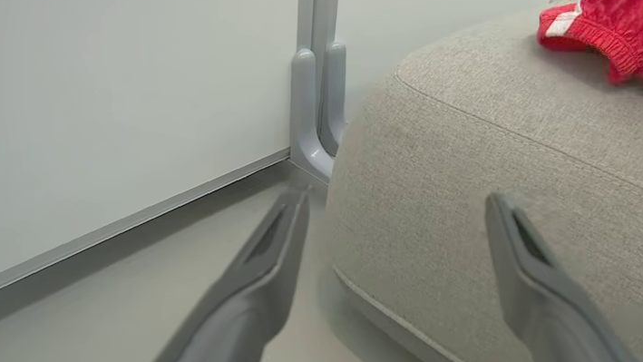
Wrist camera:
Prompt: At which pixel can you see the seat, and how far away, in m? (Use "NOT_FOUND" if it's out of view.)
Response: (618,232), 0.264 metres

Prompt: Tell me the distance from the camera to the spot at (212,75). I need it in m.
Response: 0.557 metres

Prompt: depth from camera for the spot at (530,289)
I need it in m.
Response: 0.078 metres

